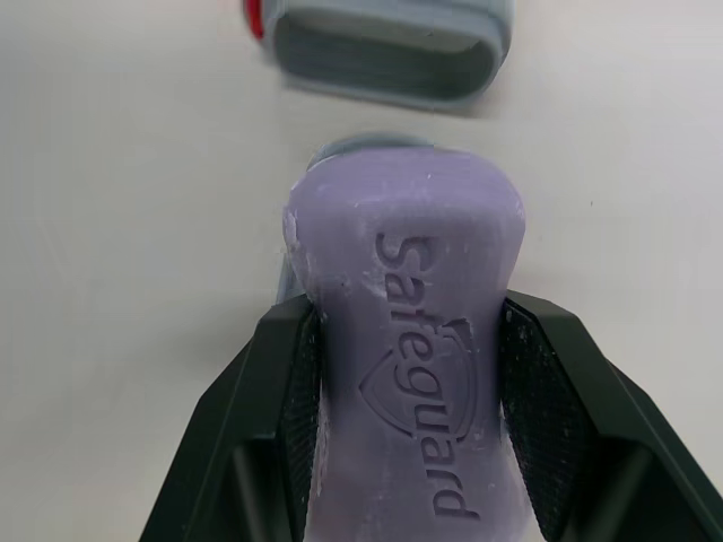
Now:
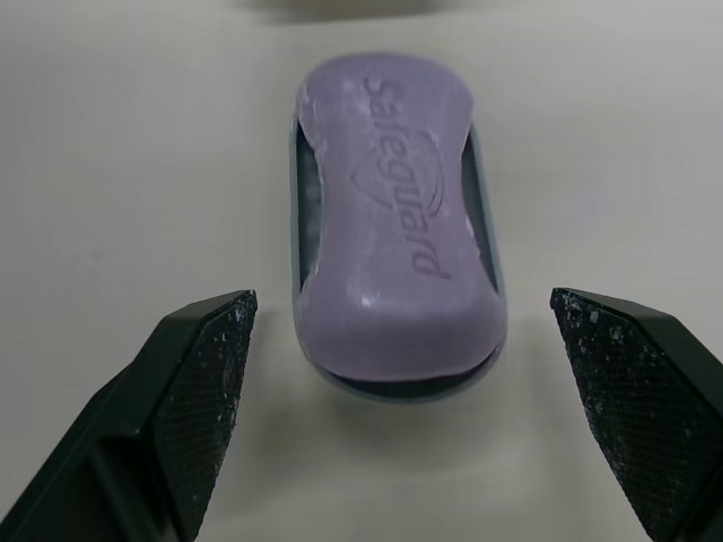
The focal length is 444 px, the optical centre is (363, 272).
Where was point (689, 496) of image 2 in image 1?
on the gripper
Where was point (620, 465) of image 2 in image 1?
on the gripper
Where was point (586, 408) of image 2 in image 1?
on the gripper
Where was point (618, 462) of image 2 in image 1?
on the gripper
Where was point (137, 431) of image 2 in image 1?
on the gripper
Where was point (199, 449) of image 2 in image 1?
on the gripper
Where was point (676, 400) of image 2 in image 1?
on the gripper
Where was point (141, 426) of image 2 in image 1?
on the gripper
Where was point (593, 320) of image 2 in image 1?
on the gripper
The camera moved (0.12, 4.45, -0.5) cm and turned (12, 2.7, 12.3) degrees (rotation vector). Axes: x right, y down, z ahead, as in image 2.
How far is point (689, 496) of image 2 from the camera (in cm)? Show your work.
Same point in image 1: it moves with the camera, so can't triangulate
Depth by eye ≈ 6.1 cm
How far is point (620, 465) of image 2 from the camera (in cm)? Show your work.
Same point in image 1: it moves with the camera, so can't triangulate
Depth by eye ≈ 7.7 cm
